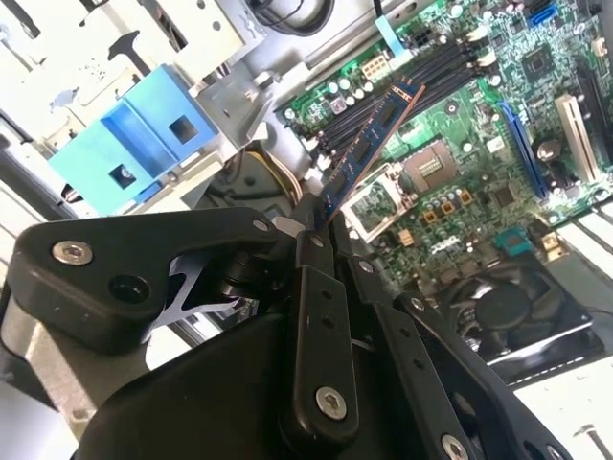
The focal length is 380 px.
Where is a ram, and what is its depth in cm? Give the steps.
Pixel: (373, 144)
Opposite edges: (324, 205), (413, 80)
Span in pixels = sqrt((413 - 324)^2 + (205 - 80)^2) = 153 px
Physical span ≈ 5.6 cm
Distance from the camera = focal length * physical span / span in pixels = 380 * 5.6 / 153 = 13.9 cm
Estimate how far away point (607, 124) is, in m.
0.32
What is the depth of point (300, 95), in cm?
32.3
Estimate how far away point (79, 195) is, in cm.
20.2
